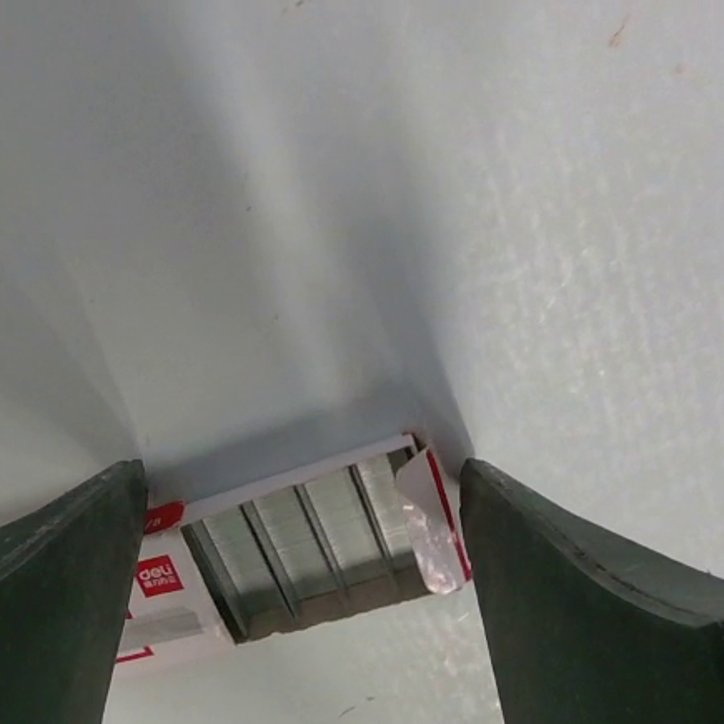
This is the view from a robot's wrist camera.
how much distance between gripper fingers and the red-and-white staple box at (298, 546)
2.0 cm
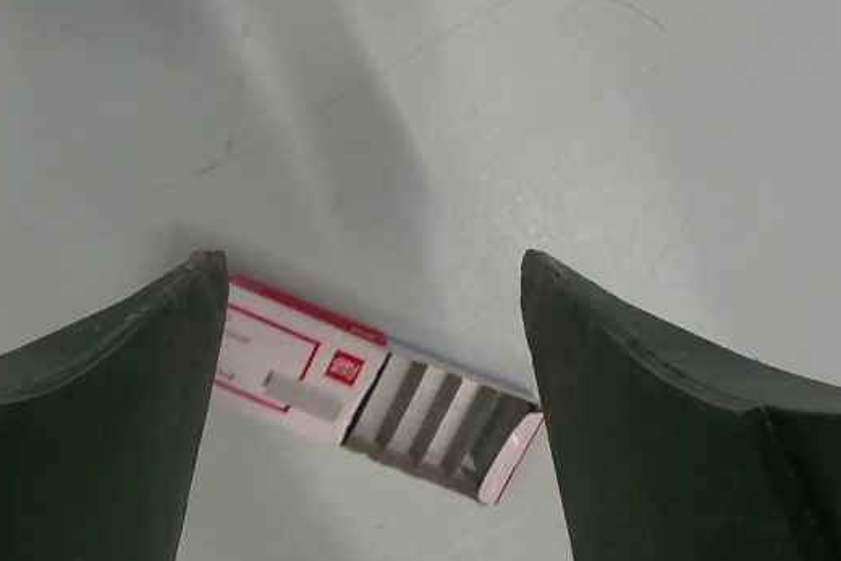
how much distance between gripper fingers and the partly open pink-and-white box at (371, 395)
8.2 cm
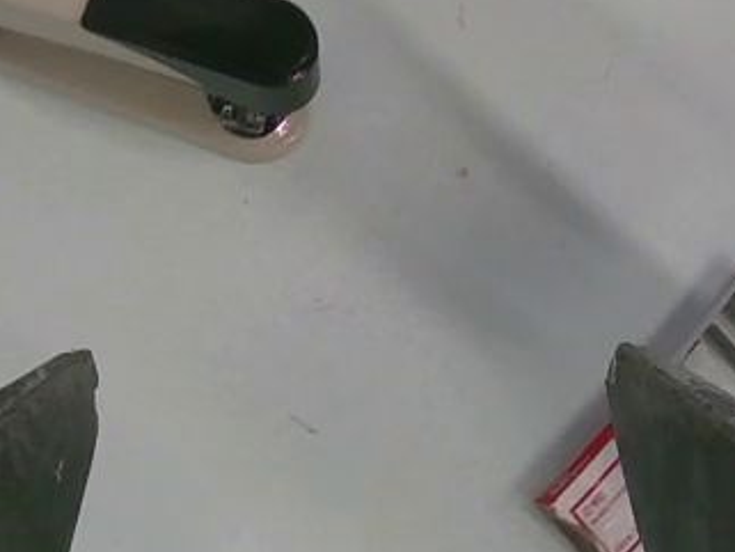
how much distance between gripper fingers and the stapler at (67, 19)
14.5 cm
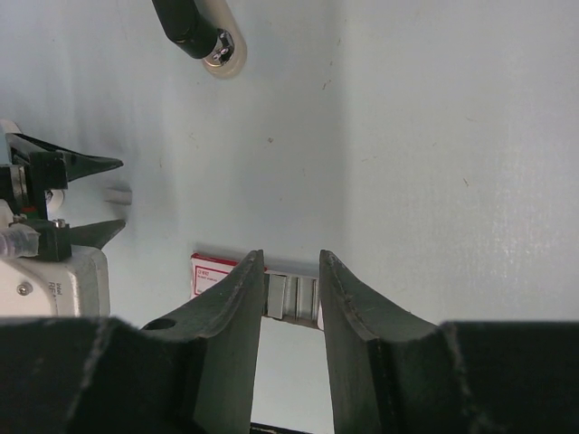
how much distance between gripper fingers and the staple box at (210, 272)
16.6 cm
